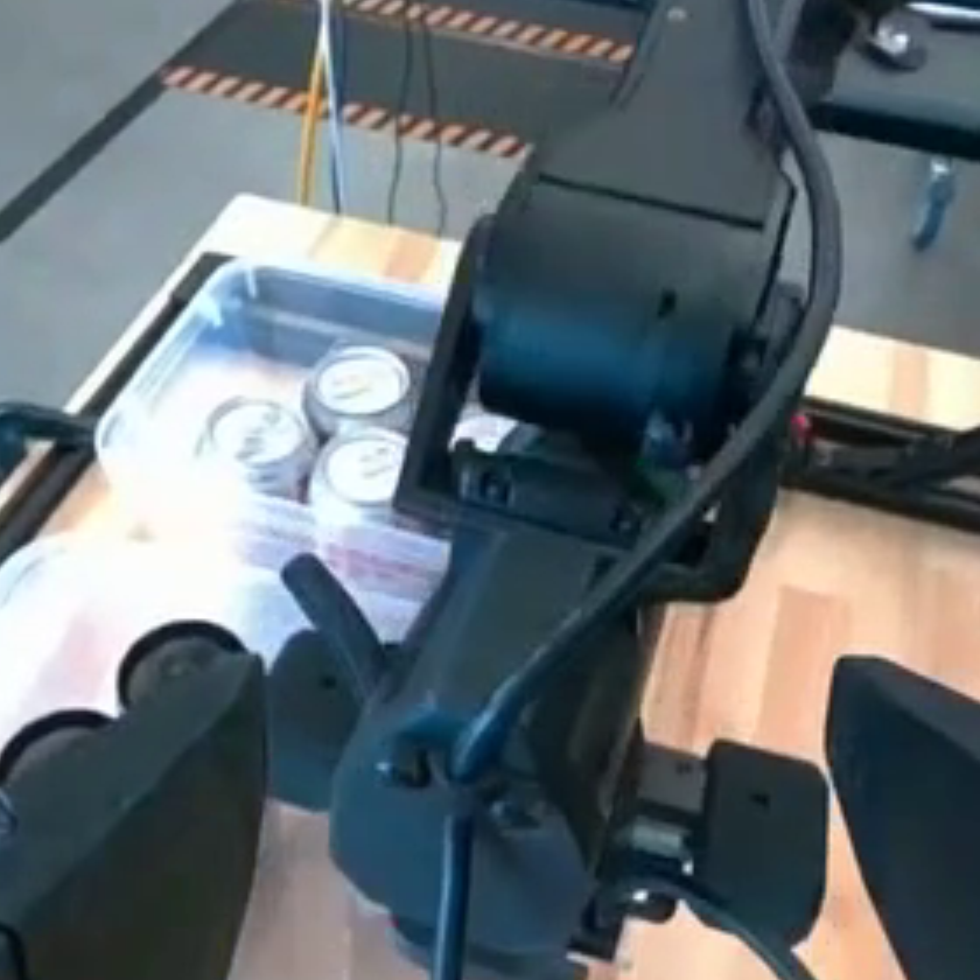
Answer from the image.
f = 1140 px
I need the width of the silver soda can at pixel (257, 442). Answer in a sentence. Answer: The span of the silver soda can at pixel (257, 442) from edge to edge is 6 cm.
Looking at this photo, what's the depth of the silver soda can at pixel (257, 442)? Answer in a sentence. Answer: Looking through the camera, the silver soda can at pixel (257, 442) is about 60 cm away.
